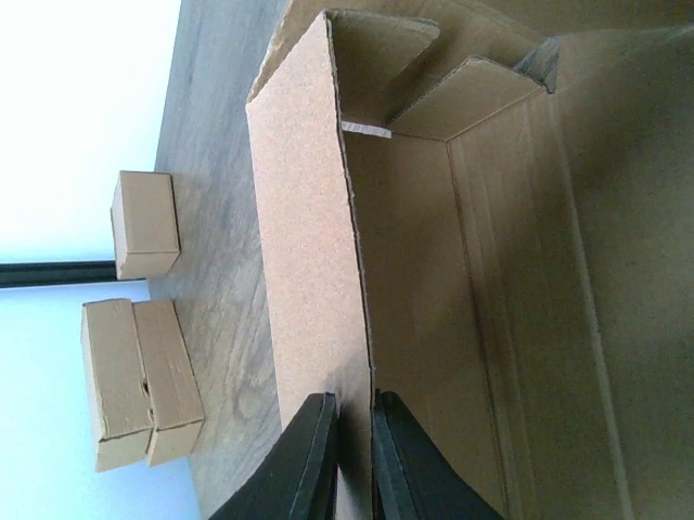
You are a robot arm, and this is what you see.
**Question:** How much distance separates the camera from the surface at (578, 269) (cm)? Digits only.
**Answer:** 13.9

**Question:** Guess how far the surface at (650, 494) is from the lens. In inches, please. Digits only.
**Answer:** 5.0

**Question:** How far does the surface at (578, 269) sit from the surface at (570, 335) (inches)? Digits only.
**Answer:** 0.9

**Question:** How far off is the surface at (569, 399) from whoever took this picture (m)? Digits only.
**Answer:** 0.143

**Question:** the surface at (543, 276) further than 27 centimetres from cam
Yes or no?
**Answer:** no

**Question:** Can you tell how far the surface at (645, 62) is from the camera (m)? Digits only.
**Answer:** 0.121

